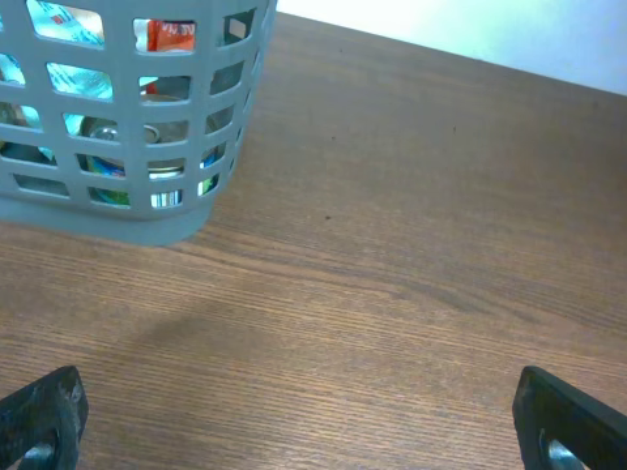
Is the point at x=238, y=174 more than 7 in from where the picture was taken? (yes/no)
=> yes
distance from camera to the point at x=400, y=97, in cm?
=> roughly 45.9 cm
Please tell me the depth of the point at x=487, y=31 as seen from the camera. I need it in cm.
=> roughly 55.4 cm
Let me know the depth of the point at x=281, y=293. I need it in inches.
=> roughly 10.3 in
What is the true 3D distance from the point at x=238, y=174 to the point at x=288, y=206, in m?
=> roughly 0.048 m
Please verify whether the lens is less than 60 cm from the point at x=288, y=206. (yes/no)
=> yes
